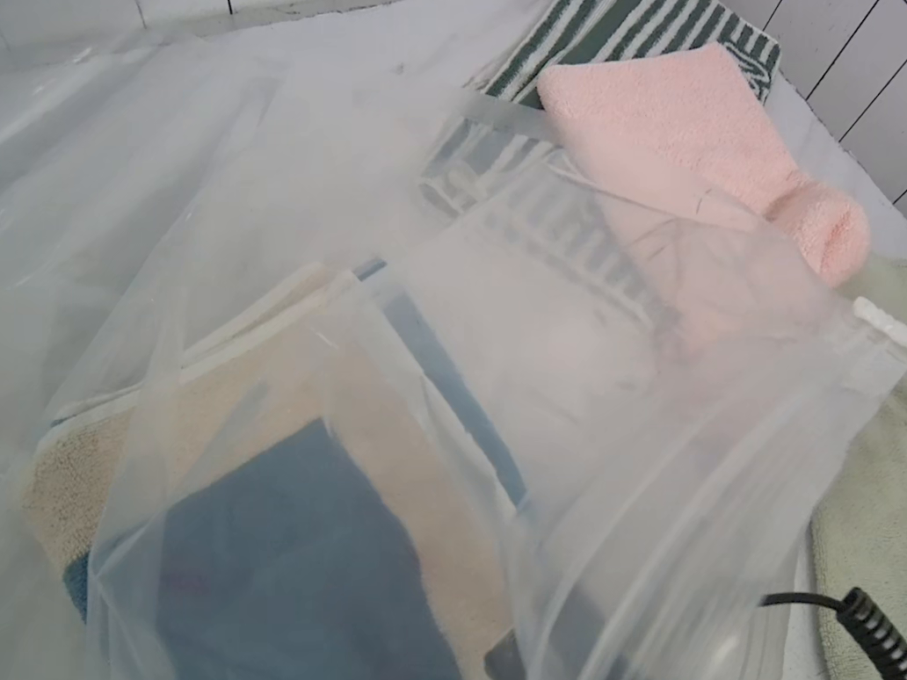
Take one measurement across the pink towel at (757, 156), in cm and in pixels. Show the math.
Actual size ≈ 22.2 cm
Edges: (579, 64), (862, 210)
Apparent size = √((862 - 579)² + (210 - 64)²) = 318 px
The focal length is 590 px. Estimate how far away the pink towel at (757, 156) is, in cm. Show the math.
Depth = focal length × actual size / apparent size = 590 × 22.2 / 318 = 41.2 cm
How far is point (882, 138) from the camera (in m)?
0.55
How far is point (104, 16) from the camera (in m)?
0.36
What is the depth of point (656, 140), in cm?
42.2
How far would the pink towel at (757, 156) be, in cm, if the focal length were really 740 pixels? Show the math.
Depth = focal length × actual size / apparent size = 740 × 22.2 / 318 = 51.7 cm
